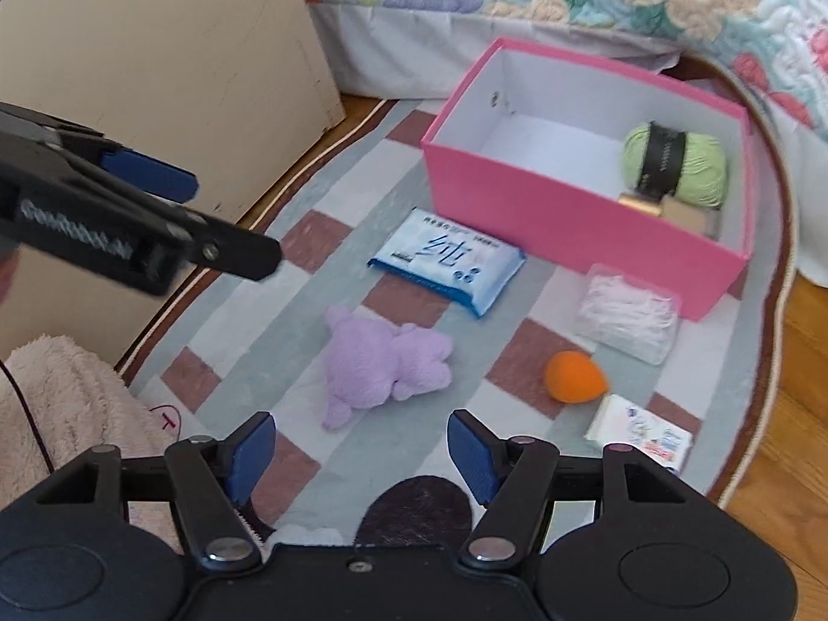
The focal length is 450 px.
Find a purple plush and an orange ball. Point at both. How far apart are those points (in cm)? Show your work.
Purple plush: pixel (376, 360), depth ≈ 34.4 cm
Orange ball: pixel (575, 379), depth ≈ 30.1 cm
Difference in the image plane ≈ 14.8 cm
Depth difference = 34.4 - 30.1 = 4.3 cm
Distance = √(difference in the image plane² + depth difference²) = √(14.8² + 4.3²) = 15.4 cm
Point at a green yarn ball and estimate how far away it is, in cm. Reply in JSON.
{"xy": [704, 177], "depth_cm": 30.9}
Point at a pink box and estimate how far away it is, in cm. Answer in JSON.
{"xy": [525, 144], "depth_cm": 45.4}
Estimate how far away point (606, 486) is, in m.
0.070
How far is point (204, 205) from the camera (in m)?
0.459
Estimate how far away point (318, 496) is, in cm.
33.7
